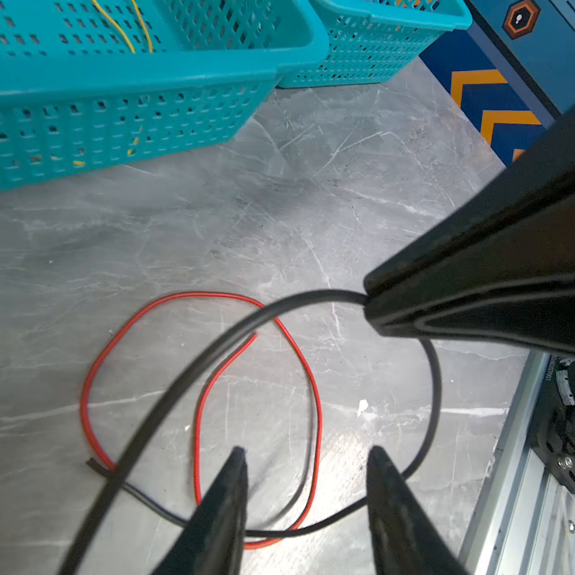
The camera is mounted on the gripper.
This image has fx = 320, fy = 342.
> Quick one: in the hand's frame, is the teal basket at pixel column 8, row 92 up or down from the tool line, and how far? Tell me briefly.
The gripper should go 9.3 cm up.
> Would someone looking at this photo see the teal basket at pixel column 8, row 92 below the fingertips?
No.
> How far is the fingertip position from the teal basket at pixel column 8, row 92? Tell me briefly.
15.1 cm in a straight line.
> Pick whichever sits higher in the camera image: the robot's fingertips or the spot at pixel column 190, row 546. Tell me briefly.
In the camera image, the robot's fingertips appear higher than the spot at pixel column 190, row 546.
